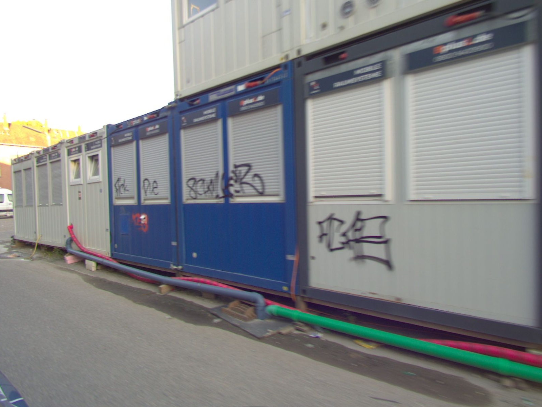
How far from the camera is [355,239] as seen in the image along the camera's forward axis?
360cm

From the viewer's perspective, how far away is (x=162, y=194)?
19.2ft

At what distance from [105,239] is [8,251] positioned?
6.47 meters

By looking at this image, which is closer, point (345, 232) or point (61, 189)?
point (345, 232)

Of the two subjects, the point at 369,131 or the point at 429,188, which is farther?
the point at 369,131

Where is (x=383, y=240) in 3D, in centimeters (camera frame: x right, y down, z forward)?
(114, 36, 349)

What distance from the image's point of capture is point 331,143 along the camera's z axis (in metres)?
3.78

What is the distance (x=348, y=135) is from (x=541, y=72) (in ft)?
5.23

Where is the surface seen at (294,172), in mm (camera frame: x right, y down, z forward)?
(277, -363, 4074)

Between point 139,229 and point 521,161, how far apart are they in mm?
5776

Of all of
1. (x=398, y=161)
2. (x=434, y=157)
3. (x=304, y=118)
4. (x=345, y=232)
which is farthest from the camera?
(x=304, y=118)

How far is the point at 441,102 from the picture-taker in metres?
3.10

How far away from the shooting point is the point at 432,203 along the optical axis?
319cm

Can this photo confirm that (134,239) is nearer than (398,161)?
No

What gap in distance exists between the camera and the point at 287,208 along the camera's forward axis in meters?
4.21

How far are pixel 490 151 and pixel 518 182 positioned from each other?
0.32 meters

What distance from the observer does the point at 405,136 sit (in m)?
3.31

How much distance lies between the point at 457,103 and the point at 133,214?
18.5 ft

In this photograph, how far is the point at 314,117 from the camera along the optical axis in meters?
3.92

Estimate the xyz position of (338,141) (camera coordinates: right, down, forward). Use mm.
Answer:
(730, -654, 3715)

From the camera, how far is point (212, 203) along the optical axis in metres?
5.06

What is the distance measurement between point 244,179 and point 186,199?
4.45 feet

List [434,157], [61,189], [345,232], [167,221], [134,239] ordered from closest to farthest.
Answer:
[434,157]
[345,232]
[167,221]
[134,239]
[61,189]
